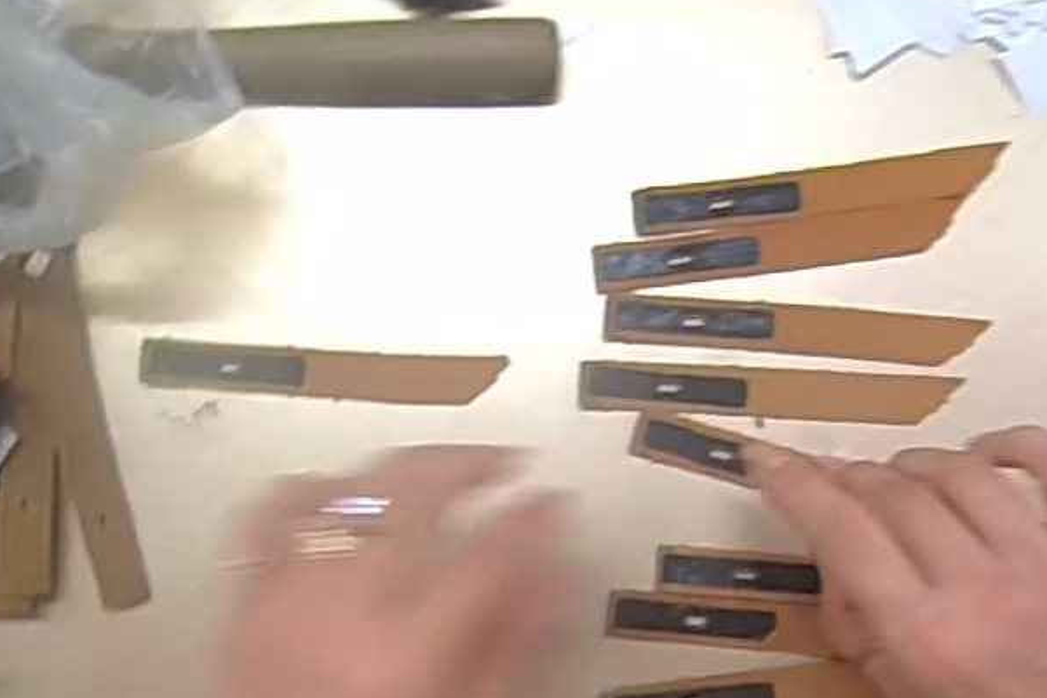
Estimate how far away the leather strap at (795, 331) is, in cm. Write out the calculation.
Edge pixels: (604, 316), (972, 345)
True span: about 12.5 cm
Span in the image = sqrt((972 - 604)^2 + (345 - 316)^2) = 369 px
Focal length: about 1110 px
Depth = focal length * true span / span in the image = 1110 * 12.5 / 369 = 37.6 cm
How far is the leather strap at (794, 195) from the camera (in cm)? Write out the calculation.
Edge pixels: (631, 217), (995, 167)
True span: about 12.5 cm
Span in the image = sqrt((995 - 631)^2 + (217 - 167)^2) = 367 px
Depth = focal length * true span / span in the image = 1110 * 12.5 / 367 = 37.8 cm
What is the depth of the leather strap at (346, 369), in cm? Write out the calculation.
Edge pixels: (139, 364), (493, 385)
True span: about 12.2 cm
Span in the image = sqrt((493 - 139)^2 + (385 - 364)^2) = 355 px
Depth = focal length * true span / span in the image = 1110 * 12.2 / 355 = 38.1 cm
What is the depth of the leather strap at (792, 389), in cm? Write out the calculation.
Edge pixels: (578, 384), (948, 401)
True span: about 12.6 cm
Span in the image = sqrt((948 - 578)^2 + (401 - 384)^2) = 370 px
Depth = focal length * true span / span in the image = 1110 * 12.6 / 370 = 37.8 cm
